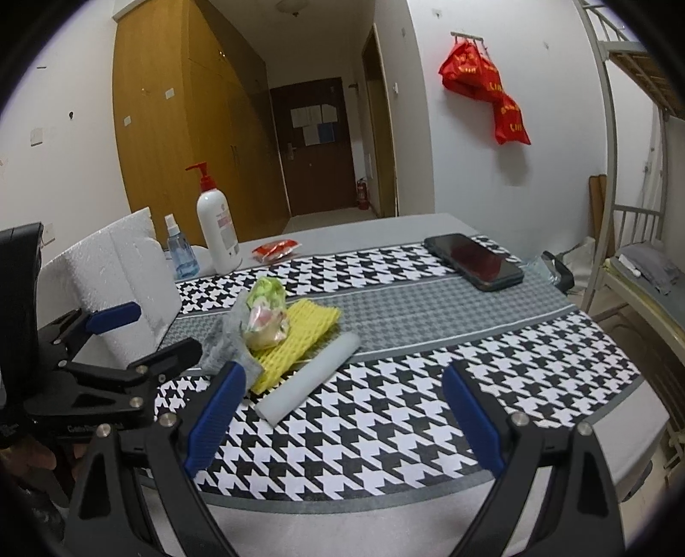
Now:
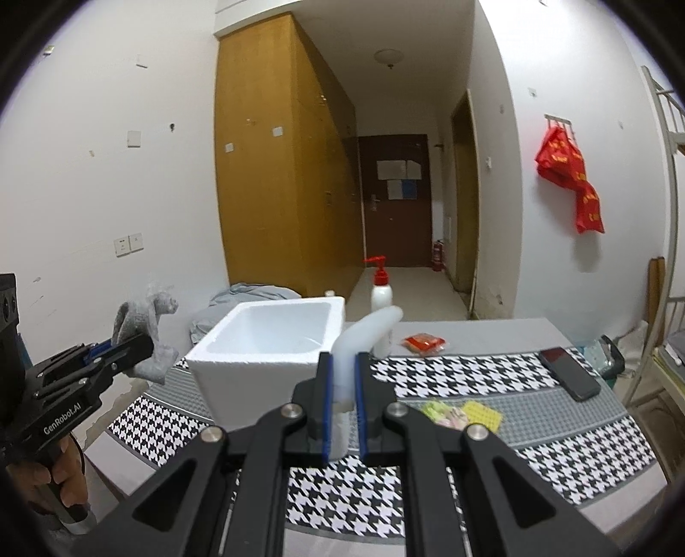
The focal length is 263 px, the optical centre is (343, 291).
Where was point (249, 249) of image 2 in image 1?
[157, 215]
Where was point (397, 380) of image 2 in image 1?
[230, 291]
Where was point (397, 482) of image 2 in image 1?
[181, 406]
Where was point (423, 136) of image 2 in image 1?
[337, 79]
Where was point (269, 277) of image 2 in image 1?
hidden
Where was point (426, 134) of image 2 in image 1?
[340, 76]
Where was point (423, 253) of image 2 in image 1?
[347, 195]
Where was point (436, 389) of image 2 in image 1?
hidden
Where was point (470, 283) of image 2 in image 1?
hidden
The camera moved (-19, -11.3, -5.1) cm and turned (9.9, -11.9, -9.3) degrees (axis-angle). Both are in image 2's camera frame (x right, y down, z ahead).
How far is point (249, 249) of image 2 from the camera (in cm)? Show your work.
Match in image 1: (157, 215)
Lens distortion: too large to triangulate
Depth by eye ~ 165.4 cm
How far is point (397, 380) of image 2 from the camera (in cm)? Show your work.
Match in image 1: (230, 291)
Lens distortion: too large to triangulate
Depth by eye ~ 44.6 cm
